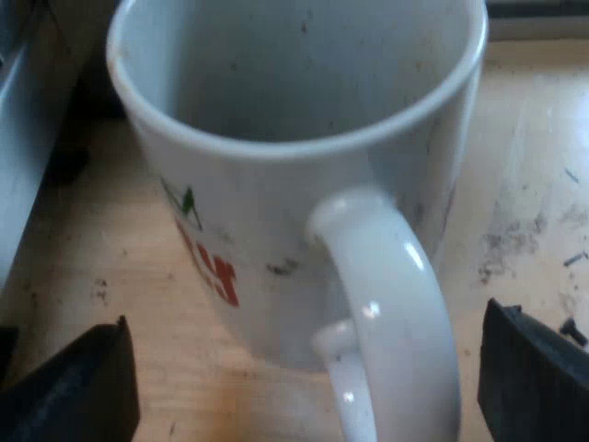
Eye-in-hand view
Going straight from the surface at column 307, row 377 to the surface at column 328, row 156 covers 9.7 cm.
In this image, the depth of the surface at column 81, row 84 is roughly 24.7 cm.
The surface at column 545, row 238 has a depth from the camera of 20.1 cm.
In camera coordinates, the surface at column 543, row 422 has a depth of 9.1 cm.
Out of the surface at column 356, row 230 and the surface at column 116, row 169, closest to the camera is the surface at column 356, row 230.
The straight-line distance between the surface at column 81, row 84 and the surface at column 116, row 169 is 4.3 cm.
